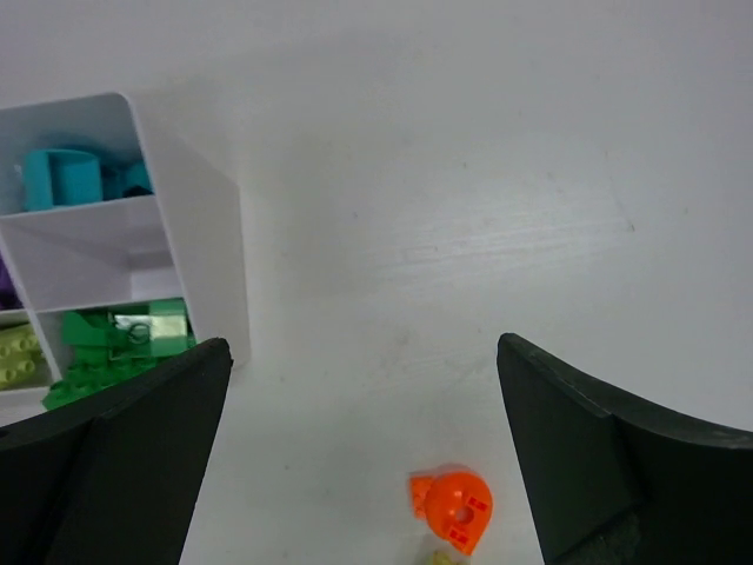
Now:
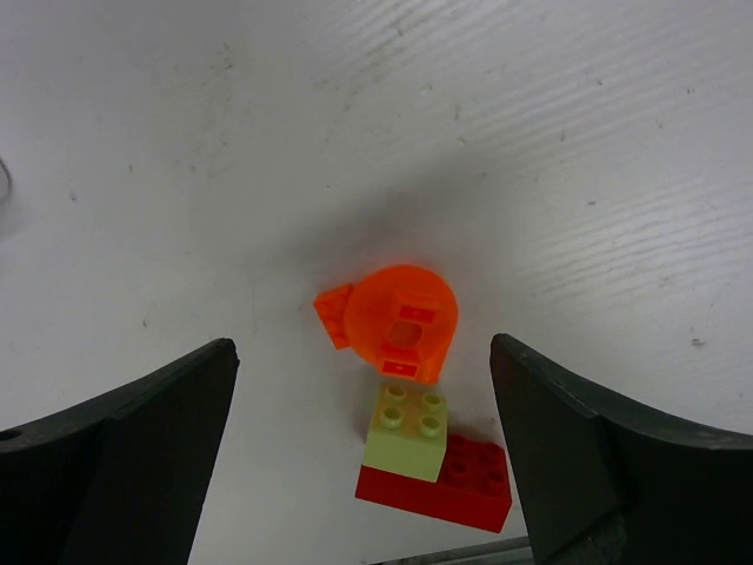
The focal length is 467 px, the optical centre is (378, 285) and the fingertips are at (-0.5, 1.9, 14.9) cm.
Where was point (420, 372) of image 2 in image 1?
[465, 545]
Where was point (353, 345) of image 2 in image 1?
[428, 517]
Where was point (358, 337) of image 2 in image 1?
[432, 512]
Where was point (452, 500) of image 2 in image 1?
out of view
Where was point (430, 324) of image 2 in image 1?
[482, 512]
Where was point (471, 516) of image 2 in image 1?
out of view
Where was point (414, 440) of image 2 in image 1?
out of view
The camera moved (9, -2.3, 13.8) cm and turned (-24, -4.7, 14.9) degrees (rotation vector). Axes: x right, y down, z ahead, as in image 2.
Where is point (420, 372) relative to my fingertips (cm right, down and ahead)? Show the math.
Same point in image 1: (465, 545)
Lens distortion: small
Without the rotation = (465, 545) rotated by (24, 4.7, -14.9) degrees = (527, 300)
Shift in x = 527 − 420 = 107 px
Pixels from centre = 527 − 378 = 149 px
Depth = (focal length × move right − pixels from centre × move ahead) / shift = (467 × 9 − 149 × 13.8) / 107 = (4203 − 2056.2) / 107 = 2146.8 / 107 = 20.1 cm
Right of the camera = (x − centre x) × depth / focal length = (420 − 378) × 20.1 / 467 = 1.8 cm
Down from the camera = (y − centre y) × depth / focal length = (372 − 285) × 20.1 / 467 = 3.7 cm
Offset = (right, down, depth) − fingertips = (1.8, 3.7, 20.1) − (-0.5, 1.9, 14.9) = (2.3, 1.8, 5.2) cm
Is that point where the fingertips would close? no
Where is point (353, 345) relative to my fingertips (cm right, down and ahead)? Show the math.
Same point in image 1: (428, 517)
Lens distortion: small
Without the rotation = (428, 517) rotated by (24, 4.7, -14.9) degrees = (490, 285)
Shift in x = 490 − 353 = 137 px
Pixels from centre = 490 − 378 = 112 px
Depth = (focal length × move right − pixels from centre × move ahead) / shift = (467 × 9 − 112 × 13.8) / 137 = (4203 − 1545.6) / 137 = 2657.4 / 137 = 19.4 cm
Right of the camera = (x − centre x) × depth / focal length = (353 − 378) × 19.4 / 467 = -1.0 cm
Down from the camera = (y − centre y) × depth / focal length = (345 − 285) × 19.4 / 467 = 2.5 cm
Offset = (right, down, depth) − fingertips = (-1.0, 2.5, 19.4) − (-0.5, 1.9, 14.9) = (-0.5, 0.6, 4.5) cm
Is that point where the fingertips would close? no
